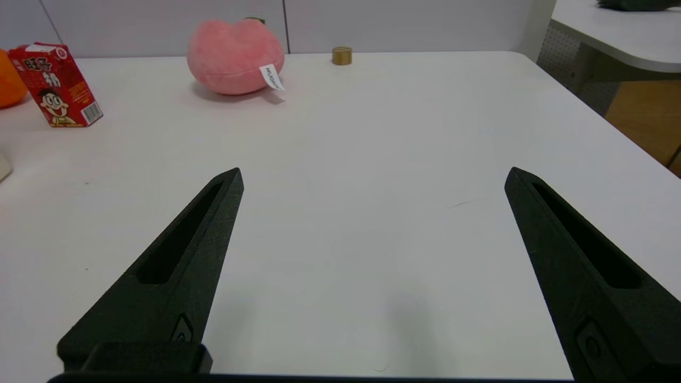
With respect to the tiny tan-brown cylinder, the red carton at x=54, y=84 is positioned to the left in the frame.
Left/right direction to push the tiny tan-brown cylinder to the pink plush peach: left.
